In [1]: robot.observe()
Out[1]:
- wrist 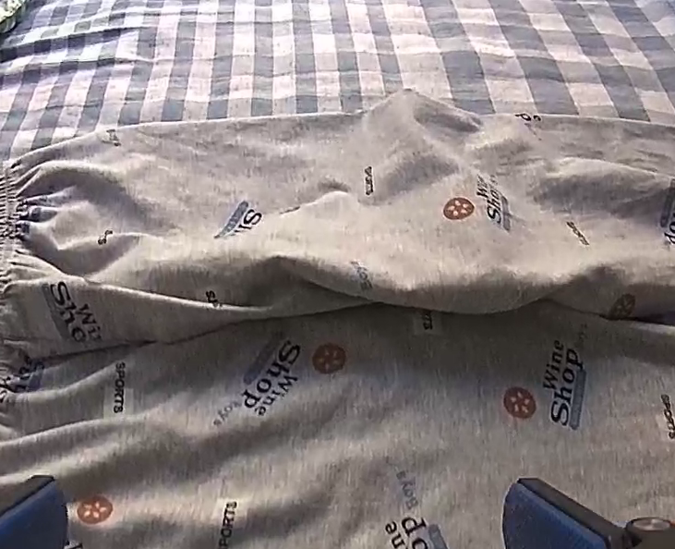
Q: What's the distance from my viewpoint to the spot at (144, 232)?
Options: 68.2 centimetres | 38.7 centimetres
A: 38.7 centimetres
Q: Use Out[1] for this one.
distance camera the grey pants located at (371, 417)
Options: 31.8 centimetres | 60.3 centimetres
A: 31.8 centimetres
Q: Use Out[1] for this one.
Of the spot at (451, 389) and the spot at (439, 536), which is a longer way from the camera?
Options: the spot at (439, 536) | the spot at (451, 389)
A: the spot at (451, 389)
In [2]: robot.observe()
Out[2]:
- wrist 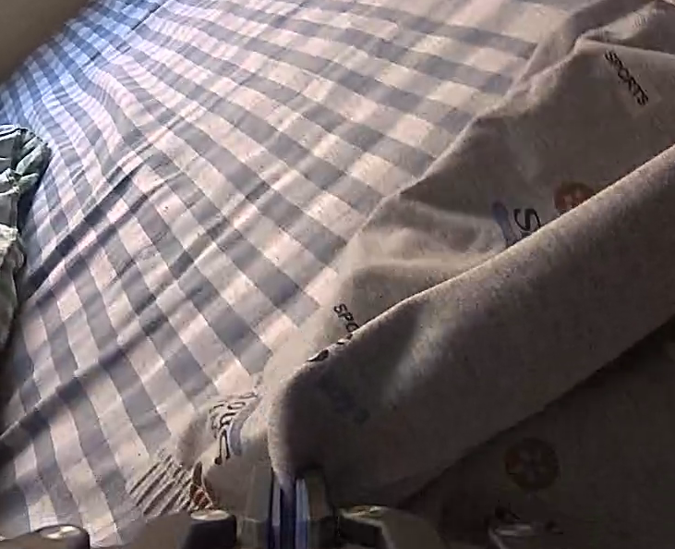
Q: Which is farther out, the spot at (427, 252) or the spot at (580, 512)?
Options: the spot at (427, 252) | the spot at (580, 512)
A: the spot at (427, 252)
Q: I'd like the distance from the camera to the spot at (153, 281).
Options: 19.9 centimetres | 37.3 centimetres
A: 37.3 centimetres
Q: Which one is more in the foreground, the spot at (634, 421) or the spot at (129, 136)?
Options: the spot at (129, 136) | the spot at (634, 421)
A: the spot at (634, 421)
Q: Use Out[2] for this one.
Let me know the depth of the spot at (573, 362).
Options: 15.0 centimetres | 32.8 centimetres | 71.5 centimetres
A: 15.0 centimetres
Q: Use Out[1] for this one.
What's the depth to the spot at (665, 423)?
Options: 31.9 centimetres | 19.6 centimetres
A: 31.9 centimetres
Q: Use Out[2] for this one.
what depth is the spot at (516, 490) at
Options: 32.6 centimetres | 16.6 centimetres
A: 16.6 centimetres
